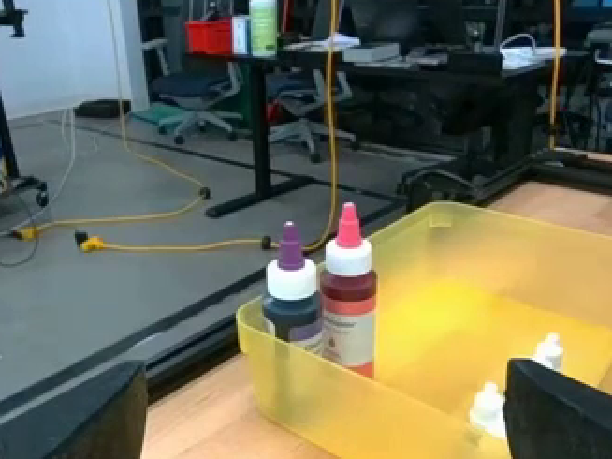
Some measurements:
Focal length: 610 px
Euclidean distance, fingertips → the yellow plastic tray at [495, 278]?
[A] 2026 mm
[B] 426 mm
[C] 929 mm
B
